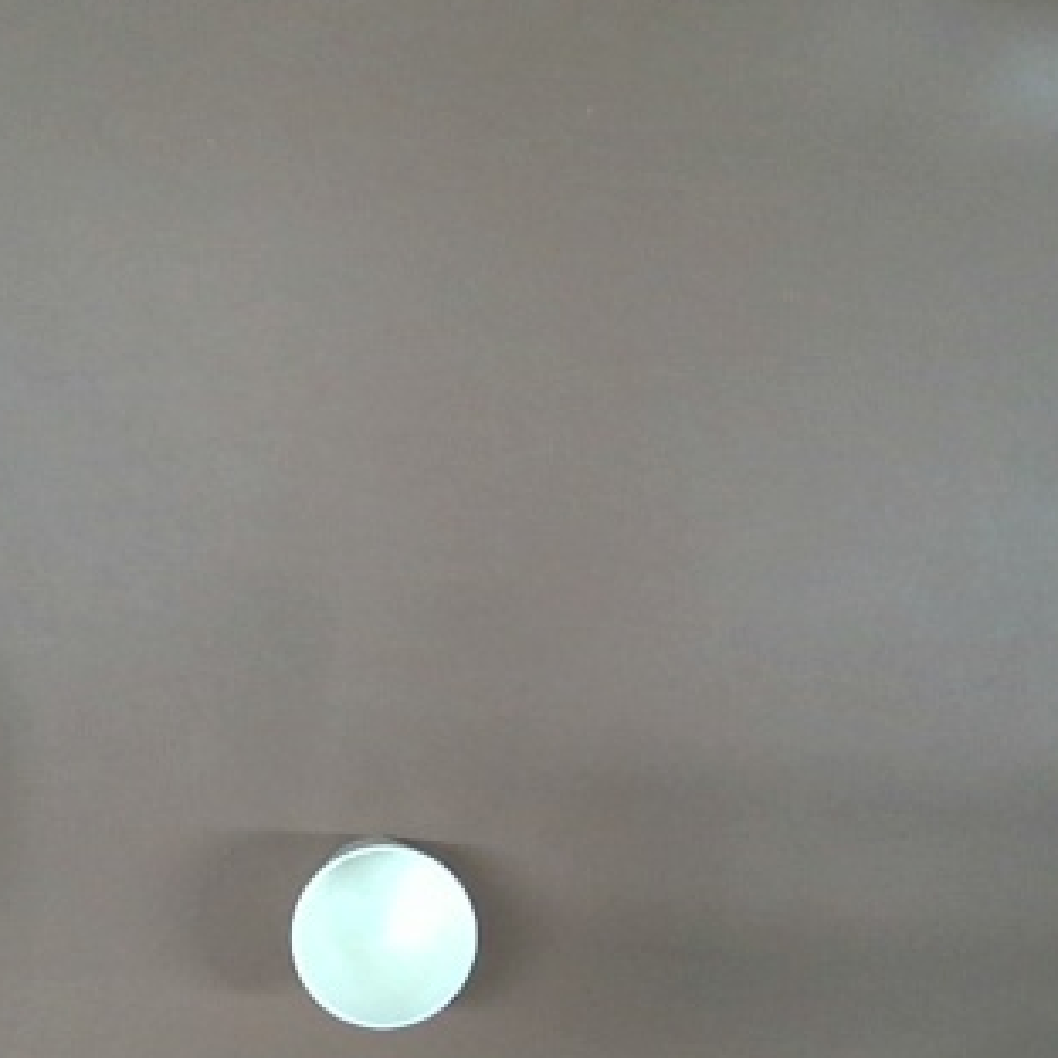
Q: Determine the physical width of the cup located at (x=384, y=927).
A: ~3.0 inches
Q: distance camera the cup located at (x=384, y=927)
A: ~21.8 inches
